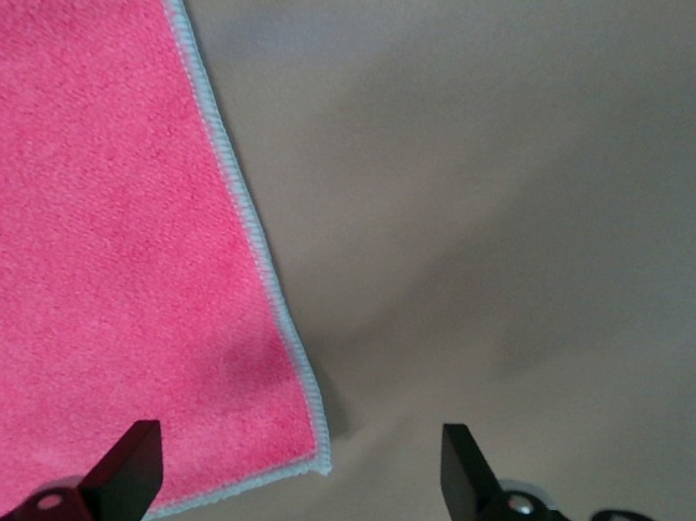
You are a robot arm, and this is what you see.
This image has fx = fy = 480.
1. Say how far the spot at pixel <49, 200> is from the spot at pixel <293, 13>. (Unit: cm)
10.3cm.
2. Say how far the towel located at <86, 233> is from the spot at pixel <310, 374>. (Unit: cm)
9.4cm.
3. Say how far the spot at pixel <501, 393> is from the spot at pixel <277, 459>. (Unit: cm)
9.2cm.
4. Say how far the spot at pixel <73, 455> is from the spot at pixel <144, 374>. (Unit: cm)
4.4cm.
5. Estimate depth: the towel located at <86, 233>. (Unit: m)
0.163m.
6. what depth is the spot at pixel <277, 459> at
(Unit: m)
0.188m.
